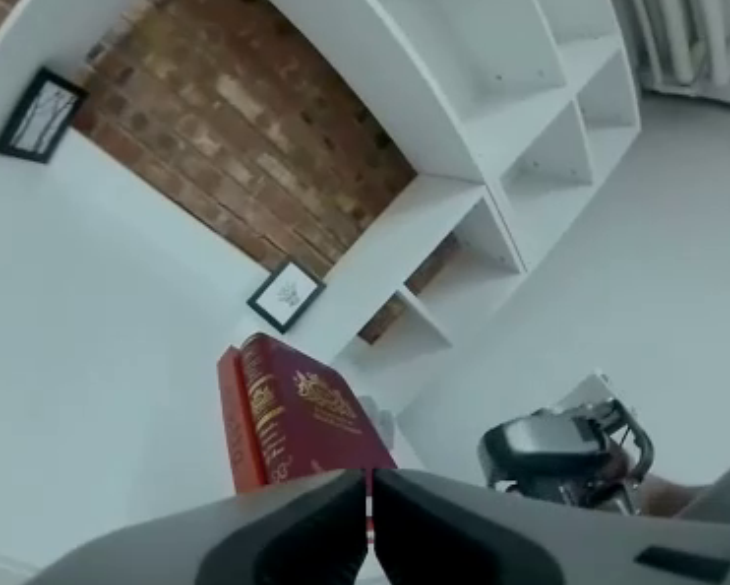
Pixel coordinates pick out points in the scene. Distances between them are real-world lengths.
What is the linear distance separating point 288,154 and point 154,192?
0.30 m

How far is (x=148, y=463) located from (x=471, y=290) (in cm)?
75.2

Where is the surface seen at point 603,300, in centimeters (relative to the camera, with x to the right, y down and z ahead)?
(79.7, 1.2, 84.5)

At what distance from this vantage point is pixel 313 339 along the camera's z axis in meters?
0.61

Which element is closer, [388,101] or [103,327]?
[103,327]

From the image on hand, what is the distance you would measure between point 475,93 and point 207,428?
2.977ft

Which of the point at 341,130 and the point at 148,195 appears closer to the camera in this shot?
the point at 148,195

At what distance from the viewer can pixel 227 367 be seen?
1.145 ft

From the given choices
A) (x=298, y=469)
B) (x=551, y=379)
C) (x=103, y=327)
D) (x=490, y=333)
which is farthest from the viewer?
(x=490, y=333)

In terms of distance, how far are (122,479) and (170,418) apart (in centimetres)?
8.6

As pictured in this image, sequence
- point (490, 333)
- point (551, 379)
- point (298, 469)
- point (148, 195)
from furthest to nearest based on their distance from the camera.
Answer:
1. point (490, 333)
2. point (551, 379)
3. point (148, 195)
4. point (298, 469)

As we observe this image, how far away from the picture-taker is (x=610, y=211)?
3.148 ft

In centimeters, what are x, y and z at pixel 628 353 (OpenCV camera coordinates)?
(80.5, 16.9, 72.1)

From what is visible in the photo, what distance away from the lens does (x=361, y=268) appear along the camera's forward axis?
0.65m

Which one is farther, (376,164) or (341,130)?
(376,164)

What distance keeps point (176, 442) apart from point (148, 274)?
31.0 centimetres

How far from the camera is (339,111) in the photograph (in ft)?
2.15

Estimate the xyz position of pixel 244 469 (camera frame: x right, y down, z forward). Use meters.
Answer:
(-0.108, 0.157, 0.227)

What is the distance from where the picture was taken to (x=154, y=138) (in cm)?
51.9

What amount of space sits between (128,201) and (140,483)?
0.54 metres

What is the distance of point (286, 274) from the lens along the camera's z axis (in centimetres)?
67.0

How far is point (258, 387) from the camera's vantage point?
0.28 m

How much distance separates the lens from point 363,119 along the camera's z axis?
684 millimetres
